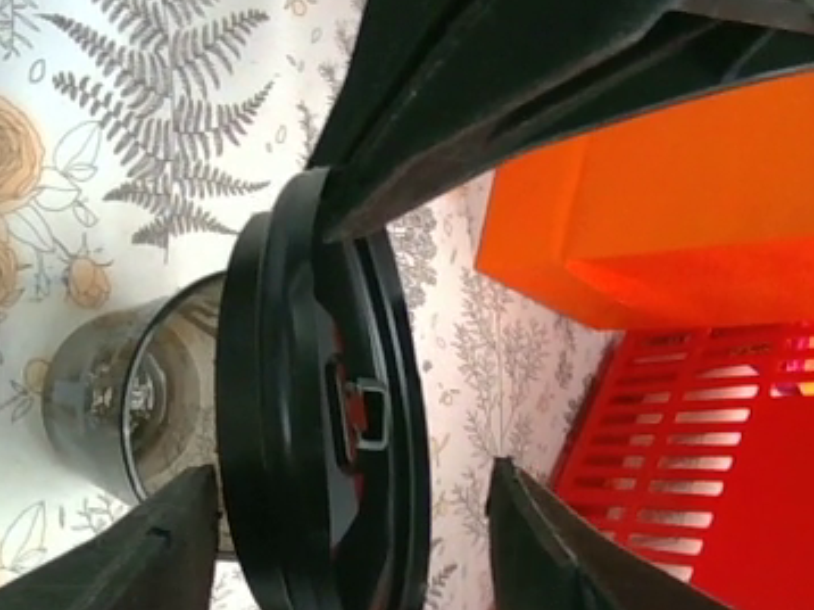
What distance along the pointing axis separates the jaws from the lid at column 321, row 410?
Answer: Around 0.7 in
